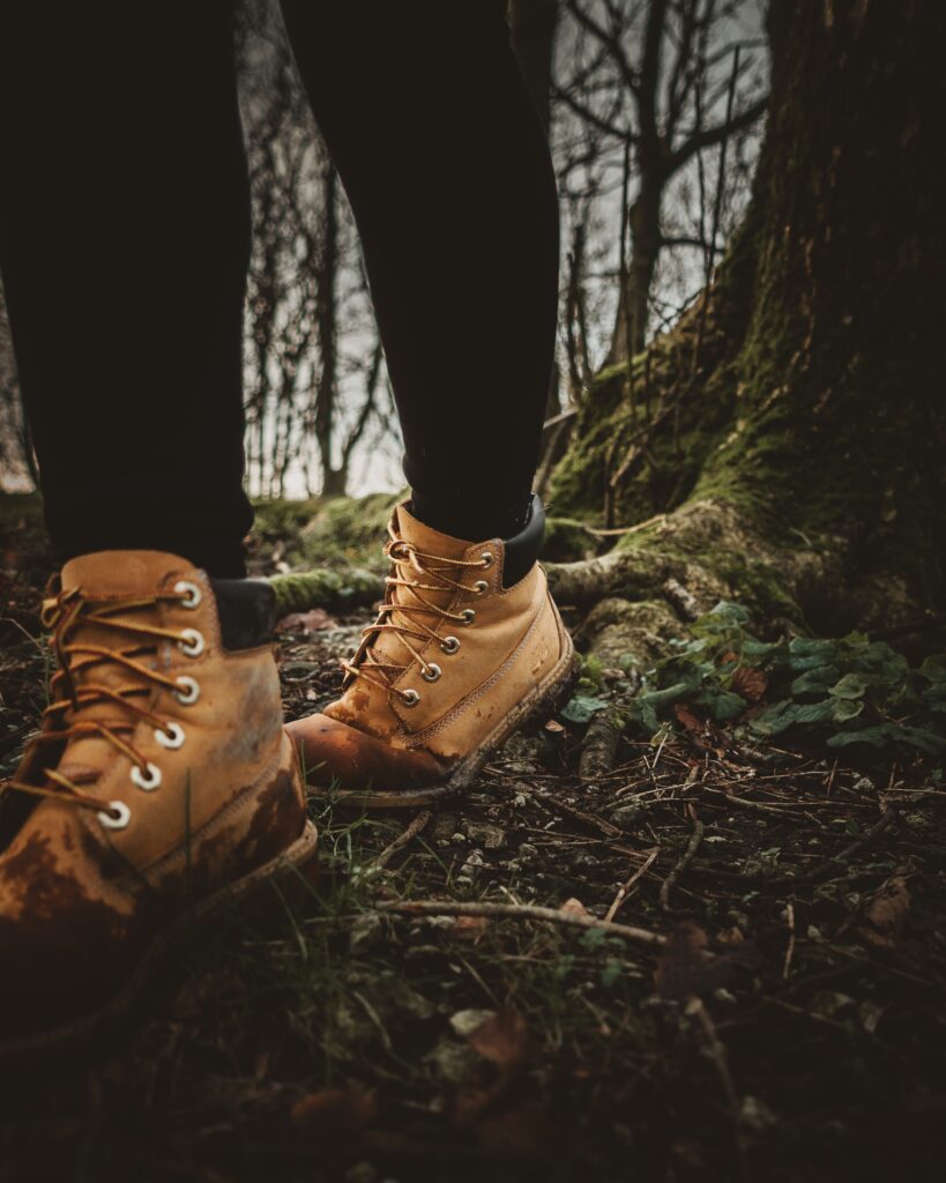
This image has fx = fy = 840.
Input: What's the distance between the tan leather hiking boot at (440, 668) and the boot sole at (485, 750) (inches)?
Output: 3.0
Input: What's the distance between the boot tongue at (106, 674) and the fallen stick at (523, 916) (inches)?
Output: 10.7
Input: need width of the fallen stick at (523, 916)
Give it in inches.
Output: 0.3
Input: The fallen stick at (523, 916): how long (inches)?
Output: 6.5
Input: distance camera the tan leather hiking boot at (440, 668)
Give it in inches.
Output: 24.3
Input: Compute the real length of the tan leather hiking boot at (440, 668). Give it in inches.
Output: 10.2
